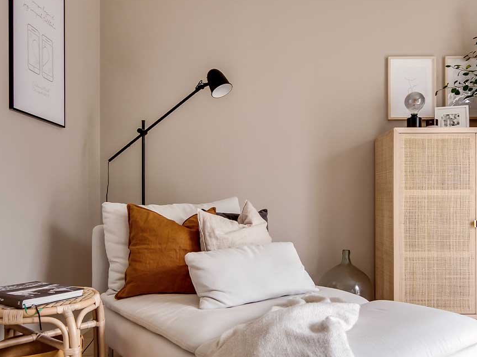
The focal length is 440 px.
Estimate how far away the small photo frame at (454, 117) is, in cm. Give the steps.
Opposite edges: (434, 116), (469, 116)
True span ≈ 22.6 cm
Span in pixels = 469 − 434 = 35 px
Distance = focal length × true span ÷ span in pixels = 440 × 22.6 ÷ 35 = 284.1 cm
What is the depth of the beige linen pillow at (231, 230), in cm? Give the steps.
Opposite edges: (199, 230), (266, 221)
True span ≈ 32.6 cm
Span in pixels = √((266 − 199)² + (230 − 221)²) = 68 px
Distance = focal length × true span ÷ span in pixels = 440 × 32.6 ÷ 68 = 210.9 cm
